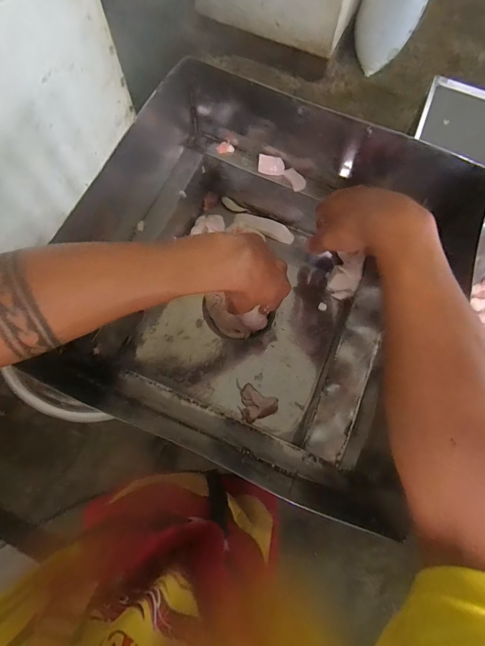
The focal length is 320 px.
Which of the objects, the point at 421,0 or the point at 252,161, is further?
the point at 421,0

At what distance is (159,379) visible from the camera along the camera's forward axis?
1.382ft

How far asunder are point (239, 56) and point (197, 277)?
8.561ft

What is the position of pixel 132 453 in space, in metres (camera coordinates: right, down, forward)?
(-0.445, 0.529, 1.300)

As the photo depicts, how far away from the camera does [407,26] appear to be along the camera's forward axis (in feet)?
6.280

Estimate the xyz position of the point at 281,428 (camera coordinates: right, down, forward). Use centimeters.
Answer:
(5.0, 13.5, 41.2)

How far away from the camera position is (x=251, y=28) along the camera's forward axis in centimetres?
202.8

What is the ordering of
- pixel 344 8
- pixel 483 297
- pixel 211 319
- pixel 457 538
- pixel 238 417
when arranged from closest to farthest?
pixel 457 538
pixel 238 417
pixel 211 319
pixel 483 297
pixel 344 8

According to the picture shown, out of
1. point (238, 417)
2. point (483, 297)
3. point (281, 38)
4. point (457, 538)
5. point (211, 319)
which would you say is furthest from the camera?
point (281, 38)

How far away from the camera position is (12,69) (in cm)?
107.6

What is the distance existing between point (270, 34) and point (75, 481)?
8.739 feet

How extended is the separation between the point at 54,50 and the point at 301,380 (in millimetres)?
1479

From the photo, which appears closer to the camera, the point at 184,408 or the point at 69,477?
the point at 184,408

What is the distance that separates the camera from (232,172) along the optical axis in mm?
456

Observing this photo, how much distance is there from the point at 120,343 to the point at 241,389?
172 mm

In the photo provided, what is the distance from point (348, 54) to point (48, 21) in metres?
1.912

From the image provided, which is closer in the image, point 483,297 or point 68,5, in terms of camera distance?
point 483,297

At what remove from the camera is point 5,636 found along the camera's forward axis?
211 millimetres

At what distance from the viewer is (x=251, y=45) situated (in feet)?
6.949

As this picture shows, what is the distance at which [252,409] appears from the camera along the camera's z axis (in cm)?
40.6

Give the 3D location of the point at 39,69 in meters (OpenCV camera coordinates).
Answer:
(-0.717, -0.895, 1.133)

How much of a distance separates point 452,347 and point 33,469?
1.483 m

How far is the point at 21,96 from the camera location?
3.714 ft
